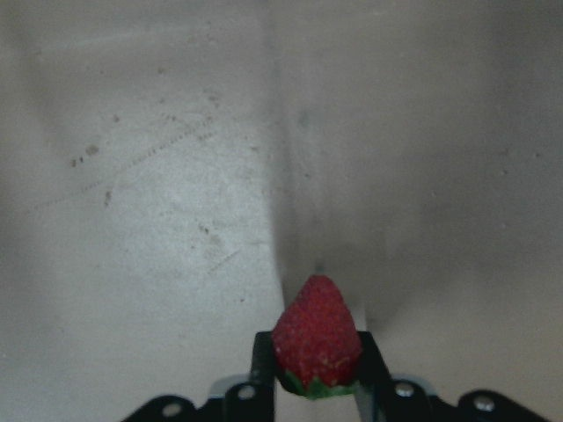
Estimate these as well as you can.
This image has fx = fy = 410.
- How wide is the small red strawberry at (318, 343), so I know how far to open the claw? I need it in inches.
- 1.1 inches, roughly.
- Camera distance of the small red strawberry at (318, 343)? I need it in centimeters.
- Roughly 13.0 centimeters.
